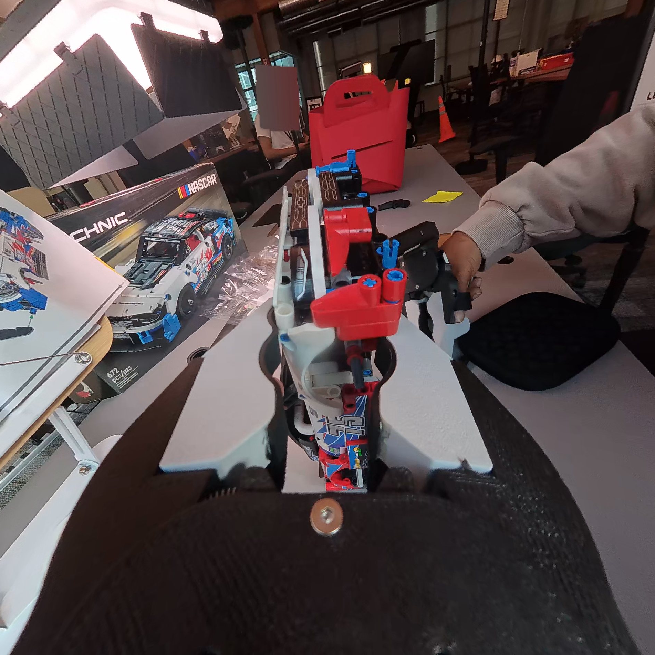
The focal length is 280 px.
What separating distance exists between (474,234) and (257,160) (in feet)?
11.921

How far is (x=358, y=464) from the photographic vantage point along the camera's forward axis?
18.0 cm

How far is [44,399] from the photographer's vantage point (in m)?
0.230

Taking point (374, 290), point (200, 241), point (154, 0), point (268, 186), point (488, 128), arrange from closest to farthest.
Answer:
point (374, 290) < point (154, 0) < point (200, 241) < point (268, 186) < point (488, 128)

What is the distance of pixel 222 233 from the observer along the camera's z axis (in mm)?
589

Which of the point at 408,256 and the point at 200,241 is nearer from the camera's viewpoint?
the point at 408,256

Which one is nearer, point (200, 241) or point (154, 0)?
point (154, 0)

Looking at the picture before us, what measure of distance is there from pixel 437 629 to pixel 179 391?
0.248 ft

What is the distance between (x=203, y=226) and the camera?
1.787ft

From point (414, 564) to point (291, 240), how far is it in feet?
0.404

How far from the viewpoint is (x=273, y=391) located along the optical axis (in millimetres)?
81

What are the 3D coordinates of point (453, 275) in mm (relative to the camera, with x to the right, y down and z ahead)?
(150, -62, 329)

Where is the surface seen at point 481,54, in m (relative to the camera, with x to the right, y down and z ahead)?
(1.680, -2.985, 3.004)

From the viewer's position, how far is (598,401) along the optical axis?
11.66 inches

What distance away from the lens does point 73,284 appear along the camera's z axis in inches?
12.21

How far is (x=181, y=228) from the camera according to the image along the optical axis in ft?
1.666

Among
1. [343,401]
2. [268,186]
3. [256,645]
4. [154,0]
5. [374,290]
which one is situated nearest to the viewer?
[256,645]

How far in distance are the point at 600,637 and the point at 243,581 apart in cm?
5.3

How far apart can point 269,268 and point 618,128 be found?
21.17 inches

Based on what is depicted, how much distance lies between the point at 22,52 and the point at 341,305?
42.1cm

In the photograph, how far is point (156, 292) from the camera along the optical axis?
48.8 centimetres

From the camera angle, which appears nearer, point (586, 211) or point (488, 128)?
point (586, 211)

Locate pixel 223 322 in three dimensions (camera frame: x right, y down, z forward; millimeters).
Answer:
(-216, -11, 577)
